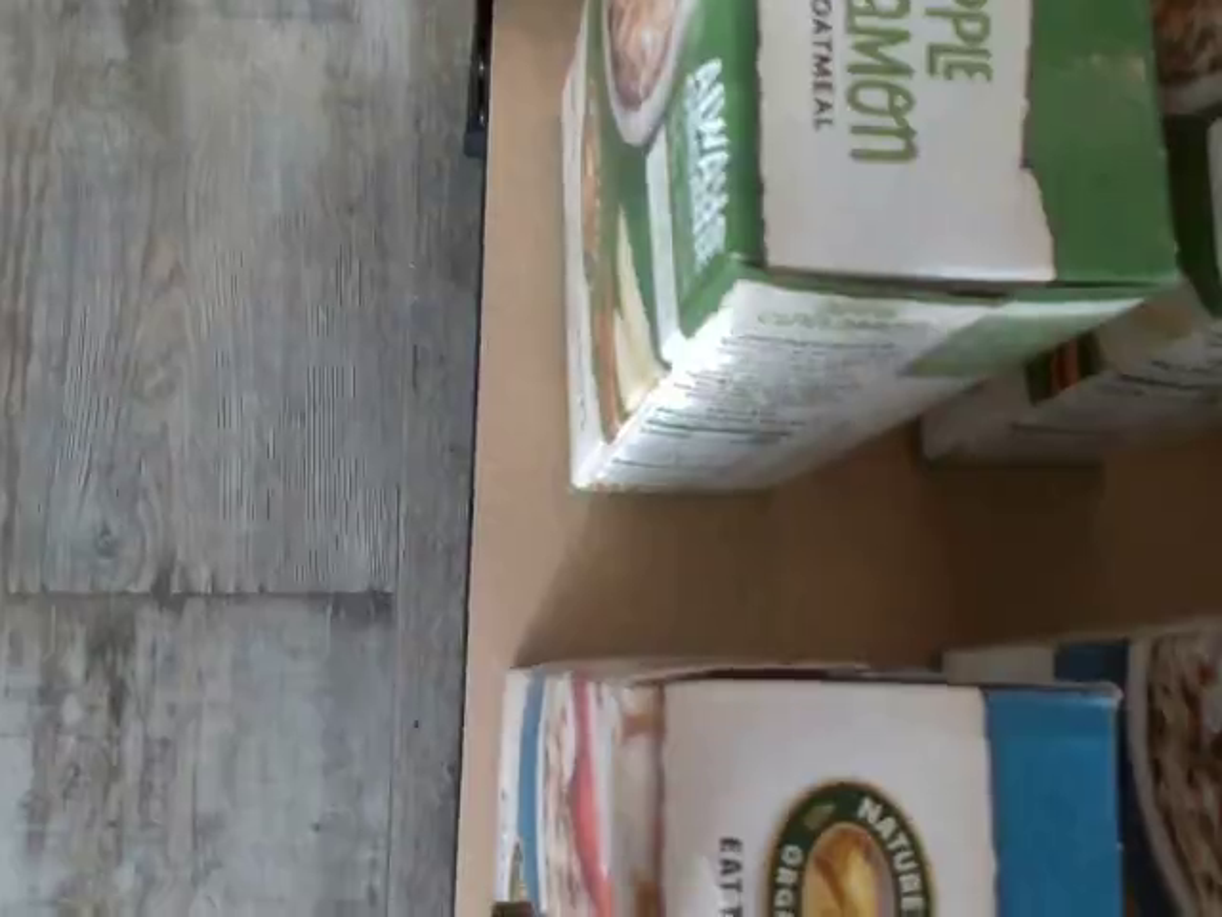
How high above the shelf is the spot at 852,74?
20.3 cm.
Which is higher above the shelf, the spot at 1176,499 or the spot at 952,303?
The spot at 952,303.
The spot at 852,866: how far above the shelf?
20.4 cm.
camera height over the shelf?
34.7 cm.
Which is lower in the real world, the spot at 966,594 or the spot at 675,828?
The spot at 966,594.
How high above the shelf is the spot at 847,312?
19.2 cm.
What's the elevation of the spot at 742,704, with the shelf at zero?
20.3 cm.
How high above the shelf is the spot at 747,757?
20.4 cm.
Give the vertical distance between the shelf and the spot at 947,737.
20.2 cm.
